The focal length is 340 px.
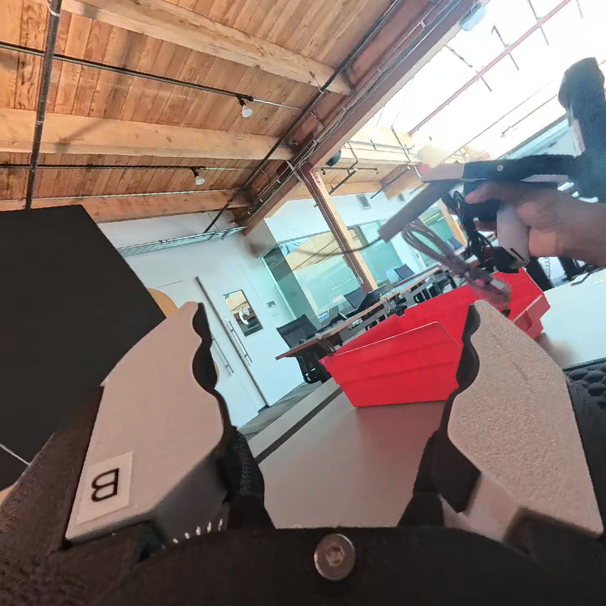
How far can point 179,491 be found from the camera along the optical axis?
0.063 m

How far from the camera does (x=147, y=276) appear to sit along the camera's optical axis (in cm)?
520.8

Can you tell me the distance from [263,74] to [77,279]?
4044 mm

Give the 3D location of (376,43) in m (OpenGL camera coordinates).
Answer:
(0.893, 2.982, -4.080)

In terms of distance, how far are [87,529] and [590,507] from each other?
0.279 feet

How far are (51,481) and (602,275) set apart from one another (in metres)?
0.751

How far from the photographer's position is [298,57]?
12.496ft

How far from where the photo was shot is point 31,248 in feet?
2.059

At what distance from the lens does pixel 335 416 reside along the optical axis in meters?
0.605

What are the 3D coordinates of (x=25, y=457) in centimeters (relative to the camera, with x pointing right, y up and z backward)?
(-33.2, -19.1, -44.5)

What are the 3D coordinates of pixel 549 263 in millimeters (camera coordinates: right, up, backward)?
(2353, 360, -3022)

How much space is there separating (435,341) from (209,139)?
4519mm

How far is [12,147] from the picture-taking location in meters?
2.961

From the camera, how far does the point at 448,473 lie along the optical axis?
0.066m

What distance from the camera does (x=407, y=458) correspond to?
324 millimetres

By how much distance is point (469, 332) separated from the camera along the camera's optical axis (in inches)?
4.34

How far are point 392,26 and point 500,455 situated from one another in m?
5.058
